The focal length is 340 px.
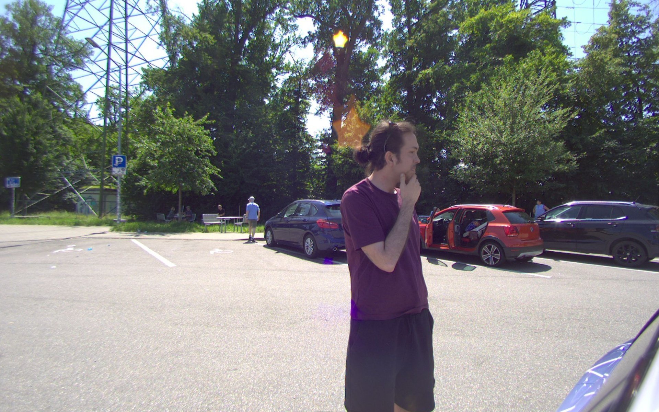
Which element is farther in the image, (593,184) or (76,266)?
(593,184)

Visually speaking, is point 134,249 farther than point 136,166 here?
No

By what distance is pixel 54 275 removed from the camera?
268 inches

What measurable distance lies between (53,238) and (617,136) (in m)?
29.8

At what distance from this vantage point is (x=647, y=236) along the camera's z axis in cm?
815

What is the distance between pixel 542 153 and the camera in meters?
15.6

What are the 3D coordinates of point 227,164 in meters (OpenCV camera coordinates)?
(-7.54, -2.78, 26.30)

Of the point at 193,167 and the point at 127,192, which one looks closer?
the point at 193,167

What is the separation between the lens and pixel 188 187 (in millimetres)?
17239

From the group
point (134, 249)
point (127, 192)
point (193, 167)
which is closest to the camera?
point (134, 249)

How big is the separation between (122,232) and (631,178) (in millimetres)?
27388

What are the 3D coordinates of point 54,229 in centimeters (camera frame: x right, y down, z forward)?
(-1325, 131, 1669)

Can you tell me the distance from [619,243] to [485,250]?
3.43 m

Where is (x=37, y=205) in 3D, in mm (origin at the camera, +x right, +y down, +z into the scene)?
(-36179, 460, 42844)

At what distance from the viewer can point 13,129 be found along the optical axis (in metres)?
25.9

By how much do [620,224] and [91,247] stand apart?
48.7ft

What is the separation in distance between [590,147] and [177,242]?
22.4 meters

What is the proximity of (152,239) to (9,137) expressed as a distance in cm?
2249

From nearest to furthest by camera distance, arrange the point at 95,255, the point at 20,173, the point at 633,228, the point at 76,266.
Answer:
1. the point at 76,266
2. the point at 633,228
3. the point at 95,255
4. the point at 20,173

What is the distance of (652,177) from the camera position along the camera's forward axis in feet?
64.1

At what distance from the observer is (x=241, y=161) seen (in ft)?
86.7

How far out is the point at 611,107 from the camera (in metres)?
24.6

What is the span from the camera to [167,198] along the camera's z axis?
98.8 feet
